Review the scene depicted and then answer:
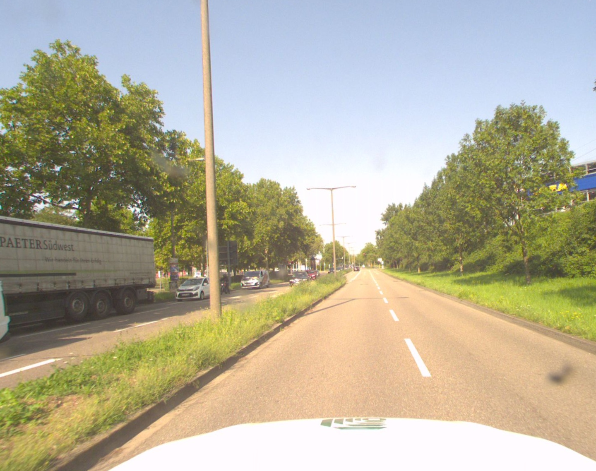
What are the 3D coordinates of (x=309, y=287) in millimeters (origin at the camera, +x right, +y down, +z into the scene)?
(731, 2737, 20970)

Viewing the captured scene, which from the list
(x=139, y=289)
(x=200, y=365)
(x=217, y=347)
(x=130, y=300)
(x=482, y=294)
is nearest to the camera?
(x=200, y=365)

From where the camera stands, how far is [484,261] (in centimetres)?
3753

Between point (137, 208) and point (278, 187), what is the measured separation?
37.7m

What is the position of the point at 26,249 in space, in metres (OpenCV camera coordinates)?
(-8.22, 0.49, 13.55)

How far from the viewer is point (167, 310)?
19.6 meters

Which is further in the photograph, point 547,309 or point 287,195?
point 287,195

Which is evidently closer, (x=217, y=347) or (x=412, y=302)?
(x=217, y=347)

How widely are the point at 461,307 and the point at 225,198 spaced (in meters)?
25.1

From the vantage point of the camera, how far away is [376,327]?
10.00 meters

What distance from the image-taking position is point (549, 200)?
16052mm

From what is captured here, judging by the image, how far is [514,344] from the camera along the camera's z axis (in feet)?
23.3

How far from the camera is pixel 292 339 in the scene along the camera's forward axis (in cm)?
879

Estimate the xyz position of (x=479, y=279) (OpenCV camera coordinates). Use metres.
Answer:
(12.71, 3.04, 26.40)

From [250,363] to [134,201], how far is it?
21693mm

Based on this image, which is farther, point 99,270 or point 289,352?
point 99,270

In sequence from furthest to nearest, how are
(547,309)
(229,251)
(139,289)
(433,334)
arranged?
(229,251)
(139,289)
(547,309)
(433,334)

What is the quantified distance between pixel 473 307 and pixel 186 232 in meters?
32.7

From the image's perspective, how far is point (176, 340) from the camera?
693cm

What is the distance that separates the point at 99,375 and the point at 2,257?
31.6 feet

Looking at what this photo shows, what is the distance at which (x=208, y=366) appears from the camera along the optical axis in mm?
5868

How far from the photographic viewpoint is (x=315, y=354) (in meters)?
7.15

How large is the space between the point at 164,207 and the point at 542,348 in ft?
65.3
